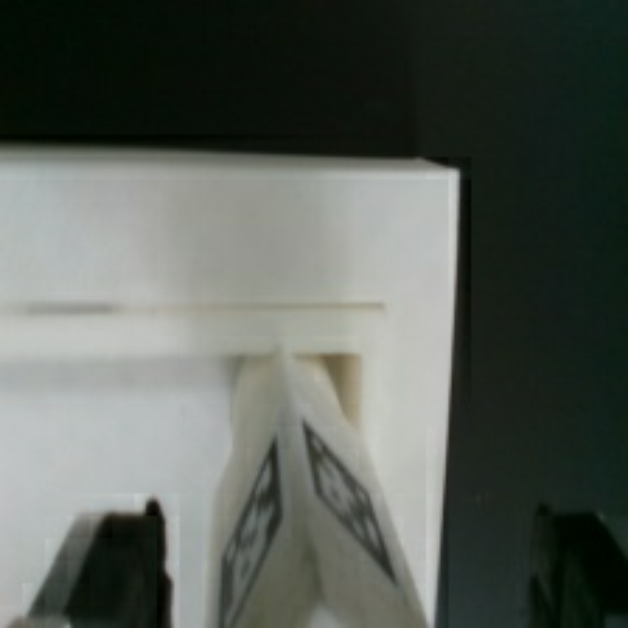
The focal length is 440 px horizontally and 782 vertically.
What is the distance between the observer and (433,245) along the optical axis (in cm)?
12.2

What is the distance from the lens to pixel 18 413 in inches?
5.29

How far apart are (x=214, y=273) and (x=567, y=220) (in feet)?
0.41

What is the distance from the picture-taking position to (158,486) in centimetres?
14.5

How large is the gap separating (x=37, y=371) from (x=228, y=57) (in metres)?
0.08

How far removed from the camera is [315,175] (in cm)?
11.4

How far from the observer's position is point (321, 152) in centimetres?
14.1

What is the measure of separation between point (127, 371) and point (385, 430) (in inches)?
3.15

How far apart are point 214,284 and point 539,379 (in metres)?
0.12

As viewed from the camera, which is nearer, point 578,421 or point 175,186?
point 175,186

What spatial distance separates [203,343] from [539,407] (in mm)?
126

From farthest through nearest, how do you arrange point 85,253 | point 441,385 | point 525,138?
point 525,138 → point 441,385 → point 85,253

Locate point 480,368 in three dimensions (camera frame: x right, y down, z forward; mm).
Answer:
(59, 12, 161)

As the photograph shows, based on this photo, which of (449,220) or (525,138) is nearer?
(449,220)

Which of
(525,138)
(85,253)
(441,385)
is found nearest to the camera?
(85,253)

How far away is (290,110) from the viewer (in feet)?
0.45

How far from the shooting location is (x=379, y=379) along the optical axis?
0.409ft

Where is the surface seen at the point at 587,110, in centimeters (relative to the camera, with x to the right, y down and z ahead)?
(9.3, -3.9, 15.4)

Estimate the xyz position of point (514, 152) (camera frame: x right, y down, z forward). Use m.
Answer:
(0.067, -0.030, 0.152)

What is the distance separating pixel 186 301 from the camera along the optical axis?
0.370 feet

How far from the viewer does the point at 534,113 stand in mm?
151

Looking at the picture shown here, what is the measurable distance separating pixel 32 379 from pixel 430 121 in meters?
0.13

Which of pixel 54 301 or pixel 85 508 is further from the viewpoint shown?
pixel 85 508
